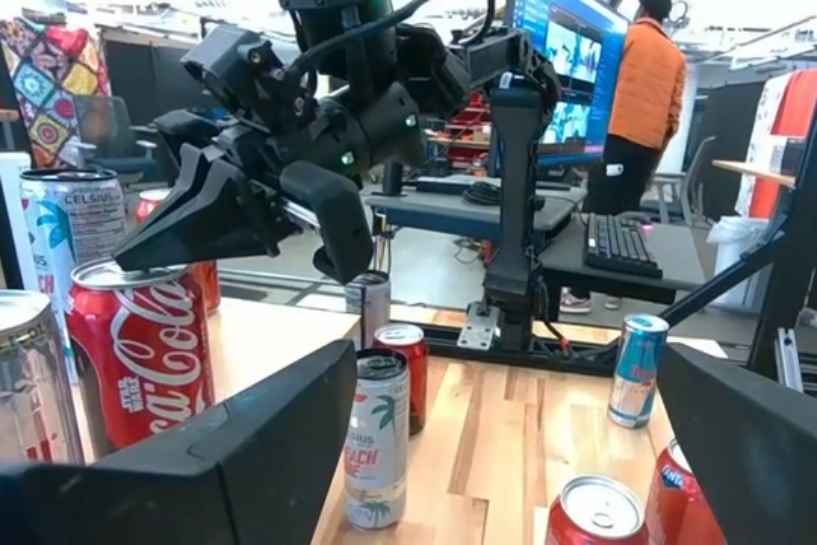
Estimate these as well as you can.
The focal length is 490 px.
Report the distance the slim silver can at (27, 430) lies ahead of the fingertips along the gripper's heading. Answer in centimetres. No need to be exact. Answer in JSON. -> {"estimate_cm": 5}
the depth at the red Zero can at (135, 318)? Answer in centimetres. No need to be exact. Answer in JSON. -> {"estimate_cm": 24}
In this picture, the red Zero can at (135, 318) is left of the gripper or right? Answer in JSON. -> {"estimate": "left"}
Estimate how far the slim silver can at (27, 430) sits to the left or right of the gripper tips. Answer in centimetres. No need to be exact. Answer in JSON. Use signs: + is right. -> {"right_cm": -17}
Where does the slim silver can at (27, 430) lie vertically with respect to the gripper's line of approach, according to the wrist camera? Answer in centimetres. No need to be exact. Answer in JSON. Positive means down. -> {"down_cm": 6}
